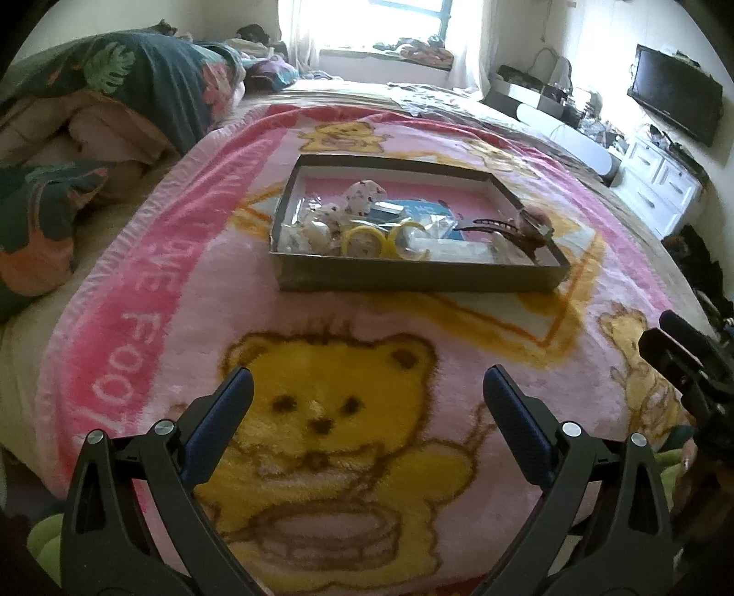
[request] Say the depth of the pink blanket at pixel (152, 284).
[reply] 21.9 cm.
[request] Along the viewing direction, how far away is the spot at (255, 173)?
[reply] 38.9 cm.
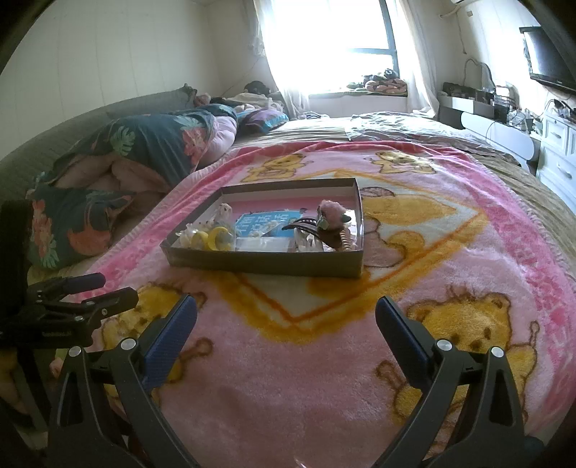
[request] Say the depth of the box at pixel (266, 263).
[reply] 26.6 cm.
[request] Along the viewing direction, how far away is the spot at (241, 293)?
[reply] 25.7 cm.
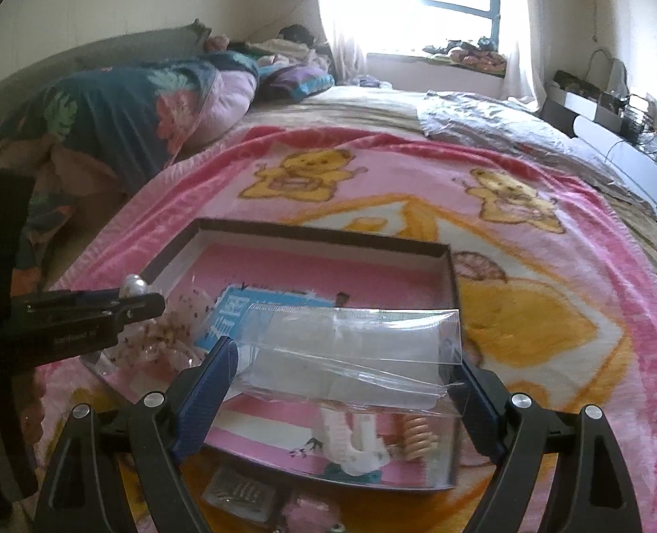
[request] Say the depth of the pearl clip at pixel (133, 284).
[reply] 18.1 cm.
[request] Along the viewing direction, how far away is the small packet at pixel (242, 494)?
[reply] 12.5 cm.
